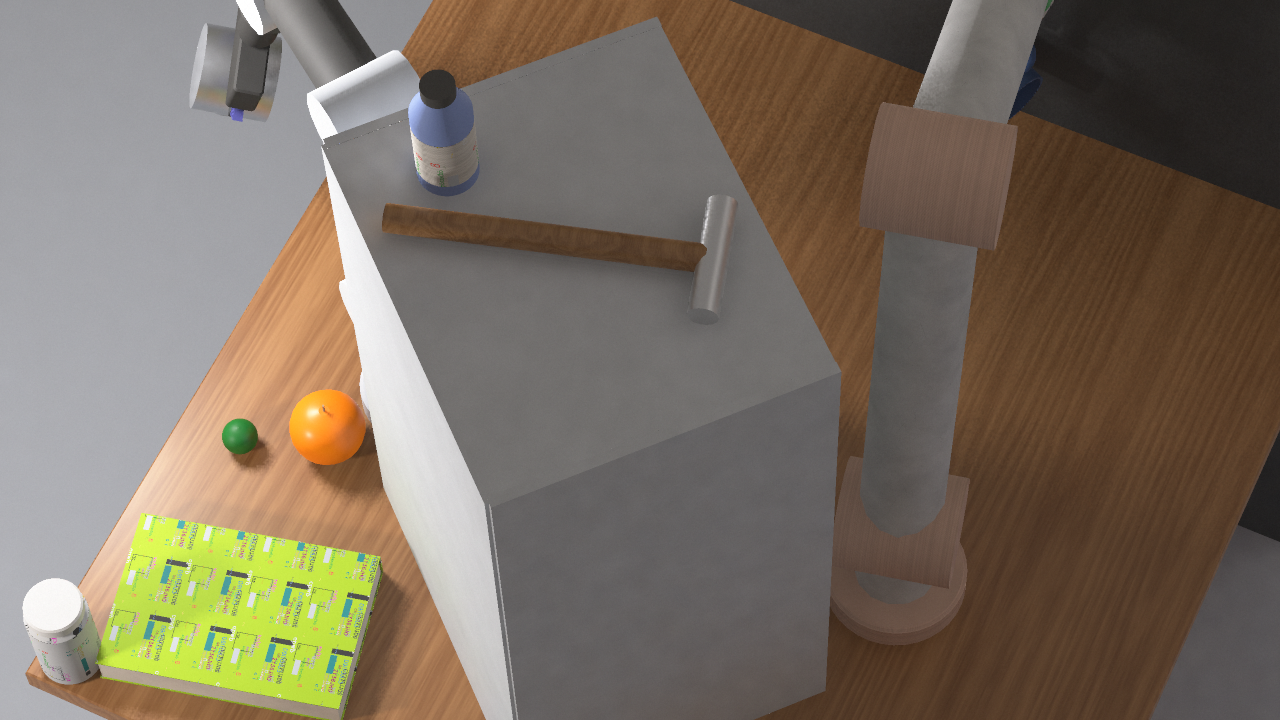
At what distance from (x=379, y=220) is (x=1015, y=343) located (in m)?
0.895

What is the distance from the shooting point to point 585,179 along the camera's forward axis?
3134mm

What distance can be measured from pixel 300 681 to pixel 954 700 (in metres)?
0.629

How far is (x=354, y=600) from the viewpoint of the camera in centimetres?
361.6

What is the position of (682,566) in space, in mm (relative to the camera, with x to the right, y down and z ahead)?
(37, 179, 3226)

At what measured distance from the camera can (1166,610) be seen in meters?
3.628

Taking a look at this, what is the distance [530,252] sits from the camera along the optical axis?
122.06 inches

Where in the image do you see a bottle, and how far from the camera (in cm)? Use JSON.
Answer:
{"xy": [443, 135], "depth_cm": 304.9}

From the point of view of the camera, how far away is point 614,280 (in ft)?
10.123

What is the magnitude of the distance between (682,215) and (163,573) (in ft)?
2.603

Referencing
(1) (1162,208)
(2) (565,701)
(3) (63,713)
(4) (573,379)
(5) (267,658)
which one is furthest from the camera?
(3) (63,713)

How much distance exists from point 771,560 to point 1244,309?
741 millimetres

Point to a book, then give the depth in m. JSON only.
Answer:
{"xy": [240, 617], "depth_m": 3.610}

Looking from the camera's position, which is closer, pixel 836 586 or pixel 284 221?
pixel 836 586

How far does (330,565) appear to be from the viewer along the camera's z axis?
3635 mm

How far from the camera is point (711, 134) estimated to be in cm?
315.3

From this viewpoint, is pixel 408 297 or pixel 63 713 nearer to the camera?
pixel 408 297

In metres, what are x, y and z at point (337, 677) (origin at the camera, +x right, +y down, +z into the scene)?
(-0.290, 0.305, 3.577)

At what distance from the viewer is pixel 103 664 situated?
11.775ft
